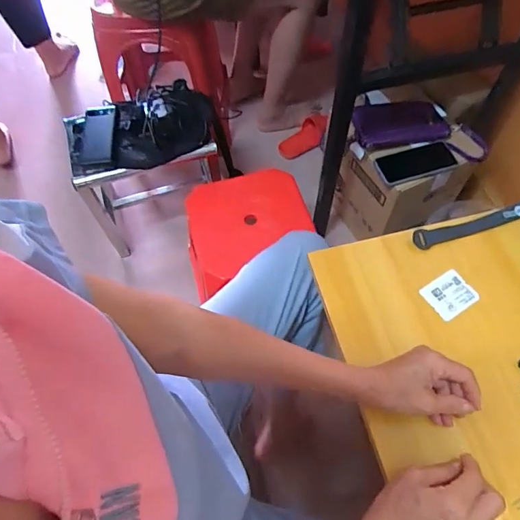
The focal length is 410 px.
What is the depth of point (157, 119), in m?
0.844
